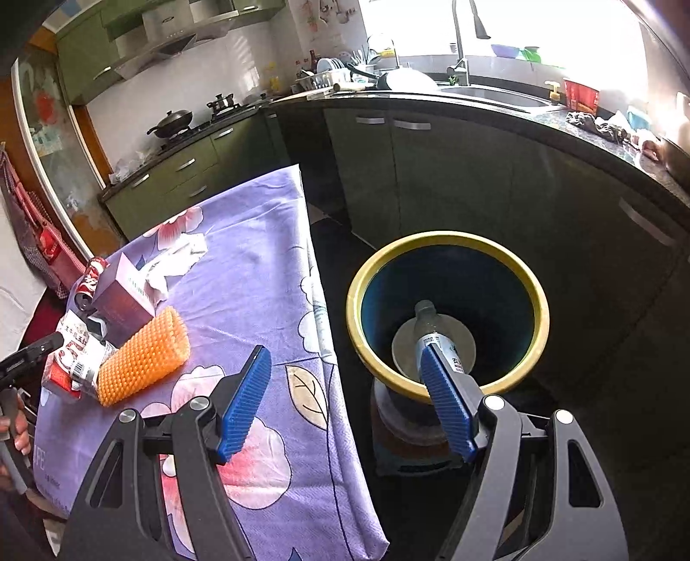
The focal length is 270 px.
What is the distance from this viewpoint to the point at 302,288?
10.06 inches

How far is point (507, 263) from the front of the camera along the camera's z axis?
0.295 meters

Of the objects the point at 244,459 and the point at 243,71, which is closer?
the point at 244,459

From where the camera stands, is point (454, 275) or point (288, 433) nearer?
point (288, 433)

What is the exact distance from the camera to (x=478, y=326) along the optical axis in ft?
1.220

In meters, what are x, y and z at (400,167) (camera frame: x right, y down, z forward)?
(0.185, -0.369, 0.764)

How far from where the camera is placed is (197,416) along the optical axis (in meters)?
0.066

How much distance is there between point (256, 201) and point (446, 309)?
14.12 inches

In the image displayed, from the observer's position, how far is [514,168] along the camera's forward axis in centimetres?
43.0

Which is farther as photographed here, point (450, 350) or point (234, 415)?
point (450, 350)

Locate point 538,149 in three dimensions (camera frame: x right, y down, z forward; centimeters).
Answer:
(37.4, -25.8, 35.1)

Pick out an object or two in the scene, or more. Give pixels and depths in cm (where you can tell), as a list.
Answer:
- yellow-rimmed bin [448,241]: 34.1 cm
- clear plastic bottle [435,336]
- purple flowered cloth [258,267]: 30.1 cm

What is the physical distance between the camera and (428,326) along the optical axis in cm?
38.5

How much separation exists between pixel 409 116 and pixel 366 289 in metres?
0.558

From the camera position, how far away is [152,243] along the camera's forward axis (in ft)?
1.390

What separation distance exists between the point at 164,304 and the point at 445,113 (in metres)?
0.672

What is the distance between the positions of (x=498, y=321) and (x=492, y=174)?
361 millimetres

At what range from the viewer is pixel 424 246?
0.350 meters
